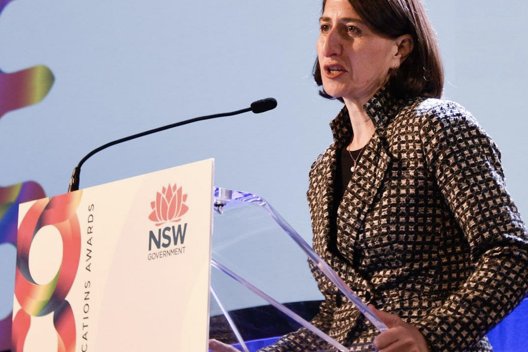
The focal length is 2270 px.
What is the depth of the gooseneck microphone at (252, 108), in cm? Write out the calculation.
Edges: (68, 183), (274, 98)
Real size across the view ~ 30.5 cm
Size in the image = sqrt((274 - 68)**2 + (183 - 98)**2) = 223 px
Depth = focal length * real size / size in the image = 2270 * 30.5 / 223 = 310.5 cm
